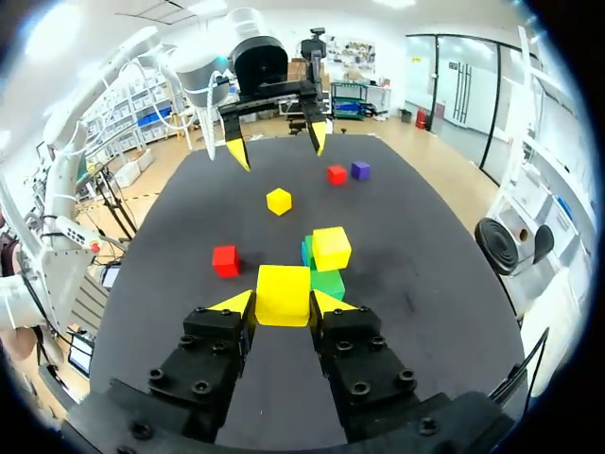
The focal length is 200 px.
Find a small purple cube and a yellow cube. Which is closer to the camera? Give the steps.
Small purple cube: pixel (360, 169), depth: about 40.5 cm
Yellow cube: pixel (333, 250), depth: about 17.5 cm
Compare the depths: 17.5 < 40.5
Answer: yellow cube
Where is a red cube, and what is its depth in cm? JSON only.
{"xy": [225, 259], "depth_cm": 24.5}
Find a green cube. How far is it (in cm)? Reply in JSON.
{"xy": [328, 283], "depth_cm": 18.1}
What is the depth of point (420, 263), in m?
0.251
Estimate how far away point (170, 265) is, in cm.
27.4
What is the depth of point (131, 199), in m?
1.931
